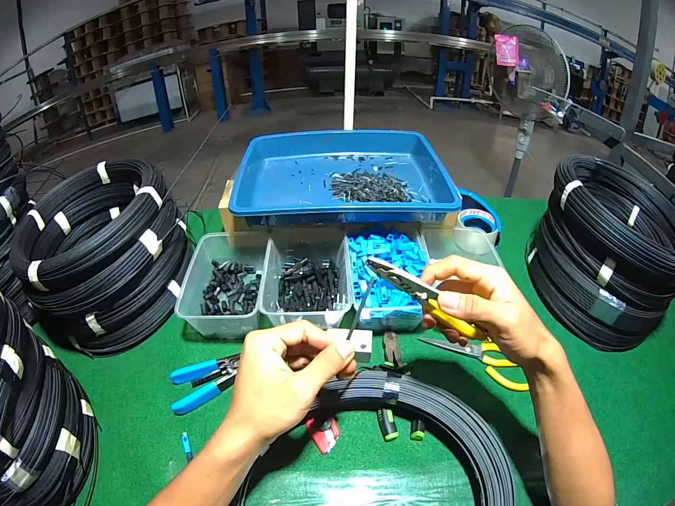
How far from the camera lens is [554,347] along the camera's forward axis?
0.781ft

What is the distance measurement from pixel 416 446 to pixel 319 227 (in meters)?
0.353

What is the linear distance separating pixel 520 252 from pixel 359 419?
455mm

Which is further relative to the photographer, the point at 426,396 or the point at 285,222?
the point at 285,222

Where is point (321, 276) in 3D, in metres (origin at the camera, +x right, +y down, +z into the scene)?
(-0.025, 0.036, 0.518)

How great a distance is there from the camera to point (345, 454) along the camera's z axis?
1.079 feet

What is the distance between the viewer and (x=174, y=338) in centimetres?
45.3

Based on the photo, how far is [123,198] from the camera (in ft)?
1.797

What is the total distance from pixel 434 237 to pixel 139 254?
1.682ft

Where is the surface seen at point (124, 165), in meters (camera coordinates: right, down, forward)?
(-0.379, -0.165, 0.495)

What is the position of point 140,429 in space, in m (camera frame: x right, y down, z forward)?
(-0.258, 0.224, 0.332)

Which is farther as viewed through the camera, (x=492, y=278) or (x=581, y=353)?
(x=581, y=353)

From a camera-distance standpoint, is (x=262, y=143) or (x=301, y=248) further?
(x=262, y=143)

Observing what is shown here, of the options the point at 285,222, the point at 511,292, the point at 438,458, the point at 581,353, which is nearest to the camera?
the point at 511,292

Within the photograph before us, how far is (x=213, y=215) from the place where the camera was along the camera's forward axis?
67.5 centimetres

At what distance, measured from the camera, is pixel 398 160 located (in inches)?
25.62

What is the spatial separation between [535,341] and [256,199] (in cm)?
45.6

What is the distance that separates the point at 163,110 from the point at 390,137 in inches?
140.11

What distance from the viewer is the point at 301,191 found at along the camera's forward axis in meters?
0.562

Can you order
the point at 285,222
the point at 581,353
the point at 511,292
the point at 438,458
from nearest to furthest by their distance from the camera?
the point at 511,292, the point at 438,458, the point at 581,353, the point at 285,222

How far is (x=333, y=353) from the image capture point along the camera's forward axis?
25.3 cm

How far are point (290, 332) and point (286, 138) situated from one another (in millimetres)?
499

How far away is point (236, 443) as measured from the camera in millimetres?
212
